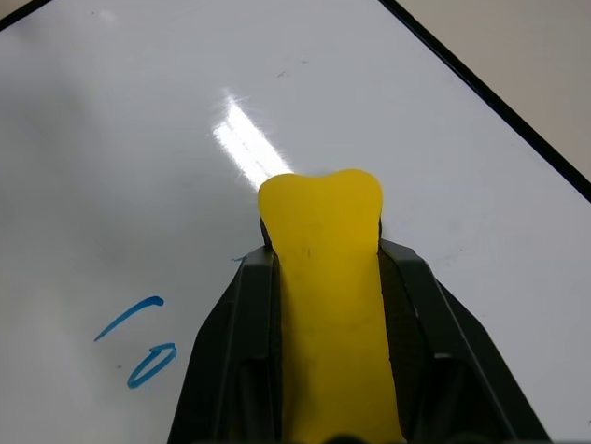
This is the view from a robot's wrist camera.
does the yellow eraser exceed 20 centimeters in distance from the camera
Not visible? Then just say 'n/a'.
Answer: No
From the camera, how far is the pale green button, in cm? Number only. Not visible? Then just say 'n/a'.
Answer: n/a
